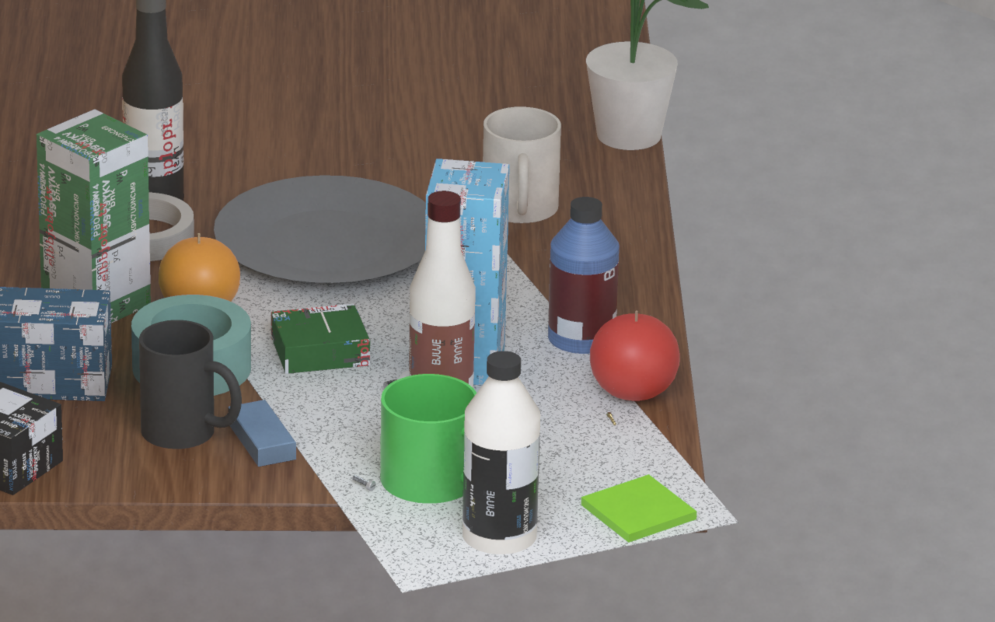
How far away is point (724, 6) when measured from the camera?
7.21 m

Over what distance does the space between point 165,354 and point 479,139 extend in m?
0.70

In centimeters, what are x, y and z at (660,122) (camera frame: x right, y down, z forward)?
(16.9, -19.5, 470.2)

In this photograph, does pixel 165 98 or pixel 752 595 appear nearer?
pixel 165 98

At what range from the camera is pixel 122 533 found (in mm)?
5806

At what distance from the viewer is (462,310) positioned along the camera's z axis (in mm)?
4136

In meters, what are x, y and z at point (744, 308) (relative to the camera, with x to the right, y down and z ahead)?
(0.346, -0.004, 6.357)

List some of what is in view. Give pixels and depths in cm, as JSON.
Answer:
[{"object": "block", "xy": [263, 434], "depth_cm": 415.0}, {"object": "bolt", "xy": [364, 482], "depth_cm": 410.5}]

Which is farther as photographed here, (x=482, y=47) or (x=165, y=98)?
(x=482, y=47)

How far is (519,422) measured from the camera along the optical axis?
3.96 meters

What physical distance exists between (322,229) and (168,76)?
21.7cm

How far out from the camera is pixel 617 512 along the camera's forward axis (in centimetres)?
406.4

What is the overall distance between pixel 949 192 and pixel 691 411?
2497 millimetres

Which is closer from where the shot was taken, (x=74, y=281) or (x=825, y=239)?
(x=74, y=281)

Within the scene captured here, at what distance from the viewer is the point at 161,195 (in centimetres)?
454.1

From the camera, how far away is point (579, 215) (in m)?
4.28

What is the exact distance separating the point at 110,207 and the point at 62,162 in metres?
0.06

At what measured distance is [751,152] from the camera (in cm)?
677.5
